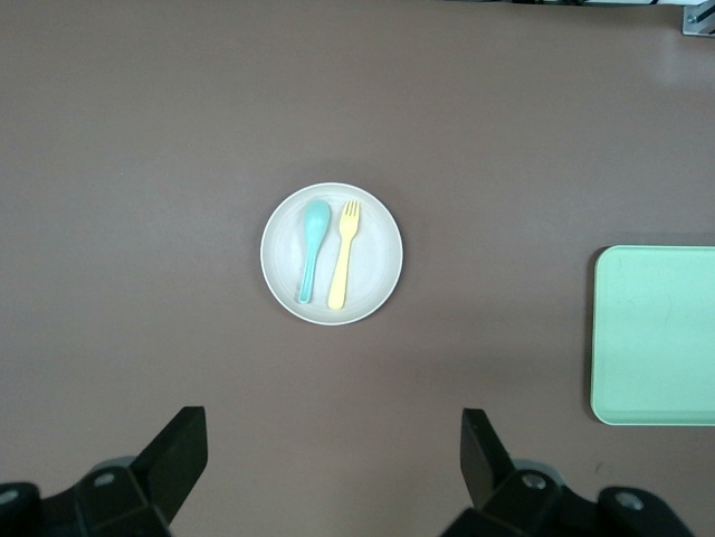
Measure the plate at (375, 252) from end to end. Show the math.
True size ~ 20.1 cm
Edges: (331, 182), (331, 324)
Apparent size = 324 - 182 = 142 px
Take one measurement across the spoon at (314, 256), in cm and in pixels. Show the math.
True size ~ 13.3 cm
Edges: (312, 293), (318, 199)
Apparent size = sqrt((318 - 312)**2 + (293 - 199)**2) = 94 px
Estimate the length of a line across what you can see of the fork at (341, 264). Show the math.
True size ~ 15.9 cm
Edges: (333, 309), (353, 199)
Apparent size = sqrt((353 - 333)**2 + (309 - 199)**2) = 112 px
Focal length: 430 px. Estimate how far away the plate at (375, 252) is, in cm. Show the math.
Distance from the camera = focal length * true size / apparent size = 430 * 20.1 / 142 = 60.9 cm
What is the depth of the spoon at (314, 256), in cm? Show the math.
Distance from the camera = focal length * true size / apparent size = 430 * 13.3 / 94 = 60.8 cm
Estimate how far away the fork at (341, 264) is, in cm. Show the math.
Distance from the camera = focal length * true size / apparent size = 430 * 15.9 / 112 = 61.0 cm
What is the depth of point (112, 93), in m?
0.607
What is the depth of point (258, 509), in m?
0.637
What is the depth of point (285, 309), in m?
0.628
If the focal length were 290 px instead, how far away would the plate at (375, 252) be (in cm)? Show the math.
Distance from the camera = focal length * true size / apparent size = 290 * 20.1 / 142 = 41.0 cm
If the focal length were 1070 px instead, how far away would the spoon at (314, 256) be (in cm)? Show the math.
Distance from the camera = focal length * true size / apparent size = 1070 * 13.3 / 94 = 151.4 cm
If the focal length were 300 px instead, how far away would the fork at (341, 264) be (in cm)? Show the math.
Distance from the camera = focal length * true size / apparent size = 300 * 15.9 / 112 = 42.6 cm
